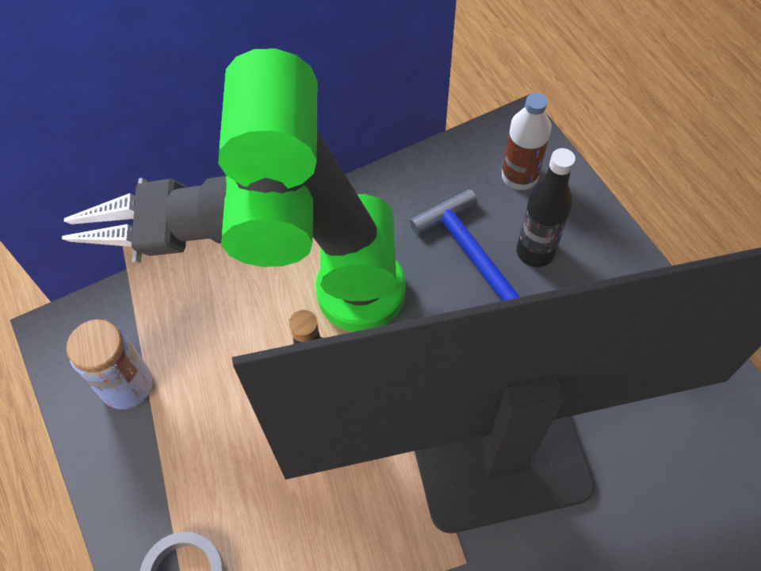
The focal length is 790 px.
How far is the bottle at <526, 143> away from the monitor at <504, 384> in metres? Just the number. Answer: 0.490
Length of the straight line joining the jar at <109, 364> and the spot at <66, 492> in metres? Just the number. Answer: 0.966
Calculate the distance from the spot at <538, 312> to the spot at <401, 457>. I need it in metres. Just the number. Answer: 0.461
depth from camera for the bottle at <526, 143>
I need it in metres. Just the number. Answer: 1.182
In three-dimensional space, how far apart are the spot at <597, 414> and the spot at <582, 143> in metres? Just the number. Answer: 1.328
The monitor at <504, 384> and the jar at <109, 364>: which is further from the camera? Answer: jar
